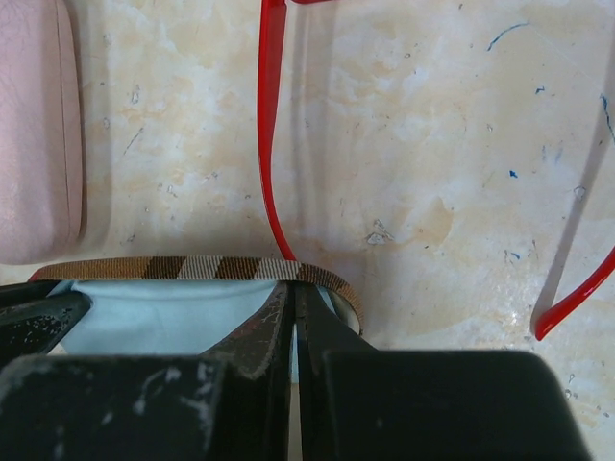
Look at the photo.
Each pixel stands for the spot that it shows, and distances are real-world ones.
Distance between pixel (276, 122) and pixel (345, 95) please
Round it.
4 centimeters
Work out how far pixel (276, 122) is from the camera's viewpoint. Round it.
19 centimeters
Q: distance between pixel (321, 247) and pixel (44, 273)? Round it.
13 centimeters
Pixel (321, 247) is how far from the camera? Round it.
18 centimeters
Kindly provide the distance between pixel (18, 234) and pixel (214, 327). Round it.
12 centimeters
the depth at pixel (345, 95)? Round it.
18 centimeters
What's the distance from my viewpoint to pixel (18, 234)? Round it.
20 centimeters
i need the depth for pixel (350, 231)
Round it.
18 centimeters
